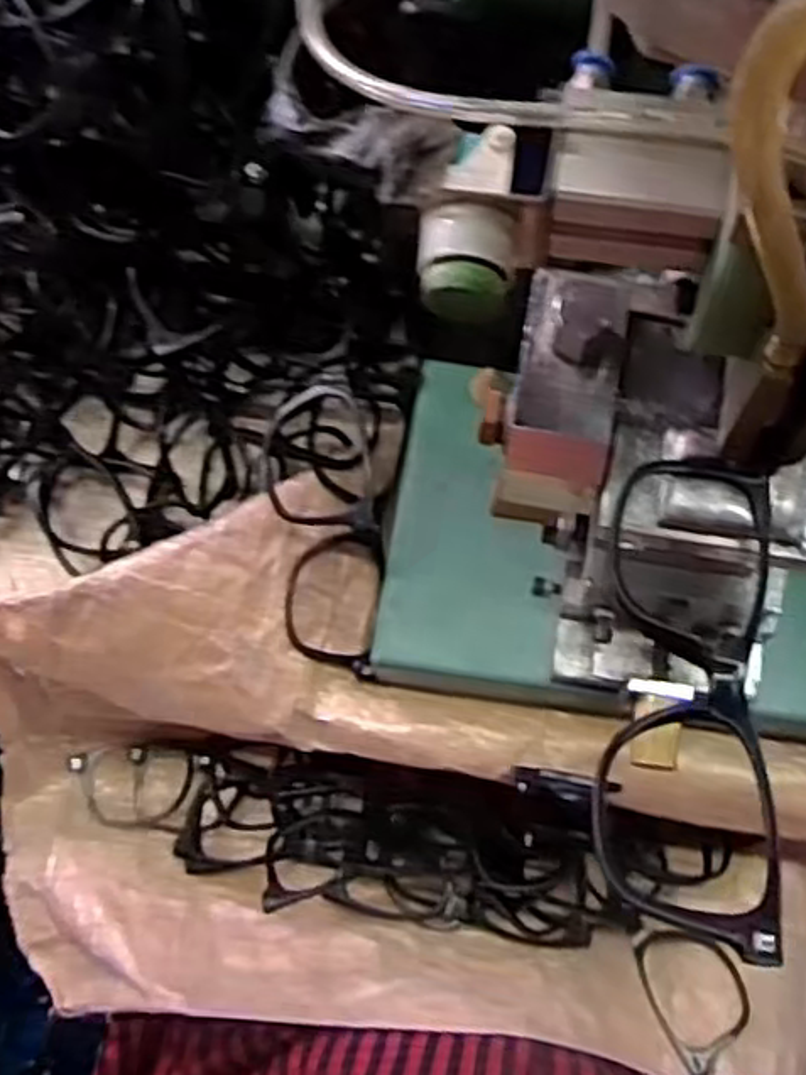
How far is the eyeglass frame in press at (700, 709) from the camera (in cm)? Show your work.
Edges: (681, 457), (693, 935)
Actual span: about 13.0 cm
Span in the image = sqrt((693 - 681)^2 + (935 - 457)^2) = 478 px
Focal length: about 1020 px
Distance = focal length * actual span / span in the image = 1020 * 13.0 / 478 = 27.7 cm
